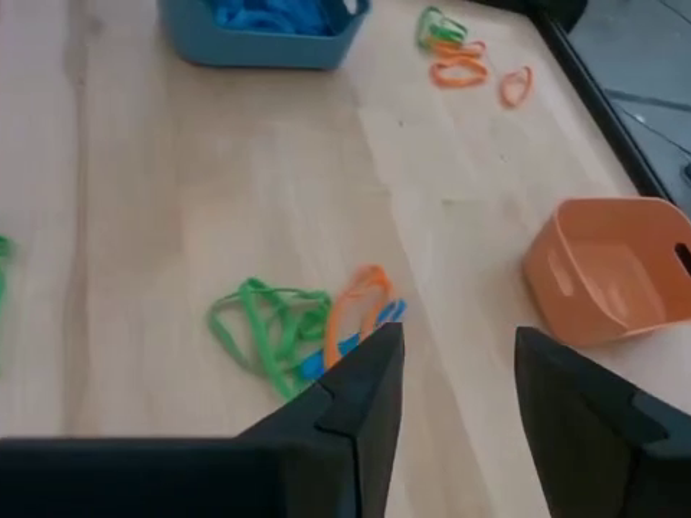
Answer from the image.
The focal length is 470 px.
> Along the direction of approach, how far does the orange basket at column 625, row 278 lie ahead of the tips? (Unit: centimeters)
The orange basket at column 625, row 278 is 27.9 centimeters ahead.
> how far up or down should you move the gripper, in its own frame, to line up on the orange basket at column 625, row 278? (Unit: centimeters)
The up/down offset of the orange basket at column 625, row 278 from the tool axis, in the gripper's frame, is 10.1 centimeters down.
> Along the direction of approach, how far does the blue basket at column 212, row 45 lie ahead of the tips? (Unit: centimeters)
The blue basket at column 212, row 45 is 26.3 centimeters ahead.
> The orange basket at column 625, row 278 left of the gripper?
no
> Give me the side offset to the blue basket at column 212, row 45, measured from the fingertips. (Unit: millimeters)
Roughly 156 millimeters left for the blue basket at column 212, row 45.
